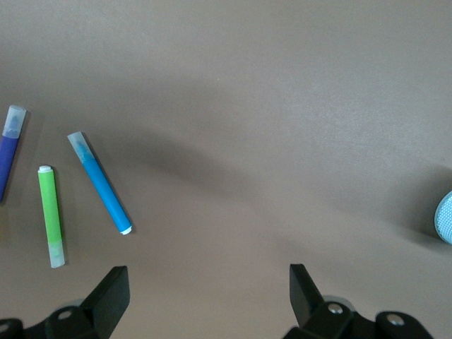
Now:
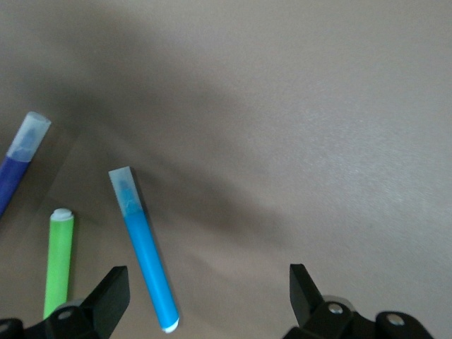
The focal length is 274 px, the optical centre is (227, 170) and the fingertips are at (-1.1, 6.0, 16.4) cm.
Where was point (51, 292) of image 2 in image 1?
[48, 224]
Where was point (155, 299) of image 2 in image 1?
[112, 214]
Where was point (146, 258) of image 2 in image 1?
[101, 188]
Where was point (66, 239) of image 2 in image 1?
[51, 186]
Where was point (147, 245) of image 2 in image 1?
[100, 179]
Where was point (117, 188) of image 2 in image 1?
[75, 145]
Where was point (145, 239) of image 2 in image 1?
[98, 176]
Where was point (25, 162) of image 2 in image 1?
[15, 138]
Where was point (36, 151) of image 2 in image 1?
[20, 130]
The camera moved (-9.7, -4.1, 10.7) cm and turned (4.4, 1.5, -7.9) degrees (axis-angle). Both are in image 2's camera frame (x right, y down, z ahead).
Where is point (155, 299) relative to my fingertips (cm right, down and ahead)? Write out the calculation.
Same point in image 1: (112, 214)
Lens distortion: small
Without the rotation = (112, 214) rotated by (-4.4, -1.5, 7.9) degrees = (95, 219)
Parallax in y = 219 − 299 = -80 px
Pixels from centre = 219 − 170 = 49 px
Depth = (focal length × move down − pixels from centre × move ahead) / parallax = (274 × (-4.1) − 49 × 10.7) / (-80) = (-1123.4 − 524.3) / (-80) = -1647.7 / (-80) = 20.6 cm
Right of the camera = (x − centre x) × depth / focal length = (155 − 227) × 20.6 / 274 = -5.4 cm
Down from the camera = (y − centre y) × depth / focal length = (299 − 170) × 20.6 / 274 = 9.7 cm
Offset = (right, down, depth) − fingertips = (-5.4, 9.7, 20.6) − (-1.1, 6.0, 16.4) = (-4.3, 3.7, 4.2) cm
Between the fingers? no
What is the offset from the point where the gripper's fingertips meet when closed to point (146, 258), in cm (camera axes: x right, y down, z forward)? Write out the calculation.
Same point in image 1: (101, 188)
Lens distortion: small
Without the rotation = (101, 188) rotated by (-4.4, -1.5, 7.9) degrees = (89, 191)
Parallax in y = 191 − 258 = -67 px
Pixels from centre = 191 − 170 = 21 px
Depth = (focal length × move down − pixels from centre × move ahead) / parallax = (274 × (-4.1) − 21 × 10.7) / (-67) = (-1123.4 − 224.7) / (-67) = -1348.1 / (-67) = 20.1 cm
Right of the camera = (x − centre x) × depth / focal length = (146 − 227) × 20.1 / 274 = -5.9 cm
Down from the camera = (y − centre y) × depth / focal length = (258 − 170) × 20.1 / 274 = 6.5 cm
Offset = (right, down, depth) − fingertips = (-5.9, 6.5, 20.1) − (-1.1, 6.0, 16.4) = (-4.8, 0.5, 3.7) cm
Between the fingers? no
